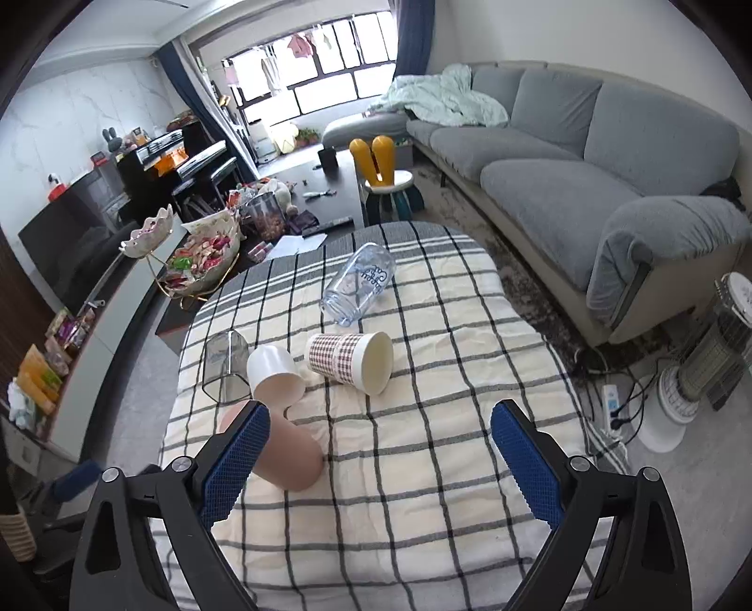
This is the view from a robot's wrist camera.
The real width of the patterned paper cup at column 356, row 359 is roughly 2.2 inches.
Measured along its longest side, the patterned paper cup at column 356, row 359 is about 4.1 inches.
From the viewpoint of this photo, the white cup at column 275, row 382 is 12.5 inches away.
